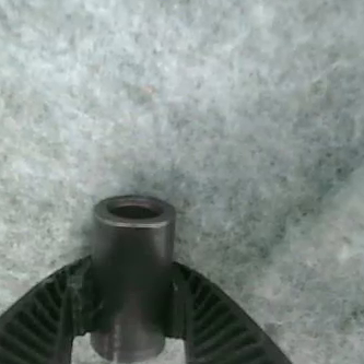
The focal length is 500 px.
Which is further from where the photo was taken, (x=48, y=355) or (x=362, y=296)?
(x=362, y=296)

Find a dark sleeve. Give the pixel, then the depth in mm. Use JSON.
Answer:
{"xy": [132, 260], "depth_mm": 102}

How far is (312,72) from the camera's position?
0.110 m

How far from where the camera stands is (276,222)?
0.119 metres

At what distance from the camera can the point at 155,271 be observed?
0.105 m

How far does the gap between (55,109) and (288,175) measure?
5.5cm

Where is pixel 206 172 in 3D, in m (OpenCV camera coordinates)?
(0.006, -0.002, 0.115)

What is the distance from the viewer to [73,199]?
11.4 centimetres

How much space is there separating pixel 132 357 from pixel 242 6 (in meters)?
0.079

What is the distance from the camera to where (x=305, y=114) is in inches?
4.44

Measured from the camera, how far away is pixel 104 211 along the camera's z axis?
0.105m

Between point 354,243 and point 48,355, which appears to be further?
point 354,243

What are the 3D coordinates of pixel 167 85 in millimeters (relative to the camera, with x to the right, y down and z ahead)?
(-3, -21, 109)

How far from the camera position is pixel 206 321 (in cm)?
10.2

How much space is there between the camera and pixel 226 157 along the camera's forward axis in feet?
0.374

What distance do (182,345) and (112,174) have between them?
48 mm

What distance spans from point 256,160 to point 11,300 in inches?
2.68
